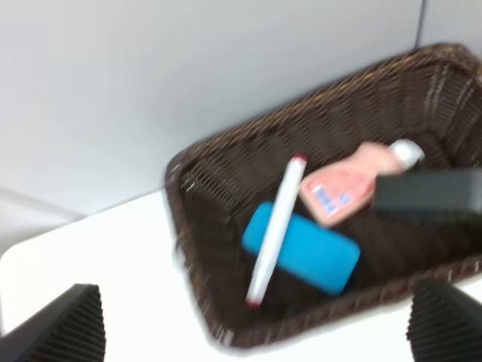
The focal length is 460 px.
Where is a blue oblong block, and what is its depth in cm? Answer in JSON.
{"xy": [312, 260], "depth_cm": 42.9}
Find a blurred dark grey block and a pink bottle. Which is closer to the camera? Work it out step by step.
Blurred dark grey block: pixel (429, 192), depth ≈ 35.7 cm
Pink bottle: pixel (343, 185), depth ≈ 43.0 cm
Depths: 35.7 < 43.0
Closer to the camera: blurred dark grey block
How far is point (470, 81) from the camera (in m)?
0.38
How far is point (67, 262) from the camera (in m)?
0.53
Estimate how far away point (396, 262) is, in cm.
42.7
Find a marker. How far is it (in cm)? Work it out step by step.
Position in the image: (276, 230)
Endpoints: (252, 305), (298, 157)
Apparent span = √((298 − 252)² + (305 − 157)²) = 155 px
Real span ≈ 14.8 cm
Depth = focal length × real span ÷ apparent span = 460 × 14.8 ÷ 155 = 43.9 cm
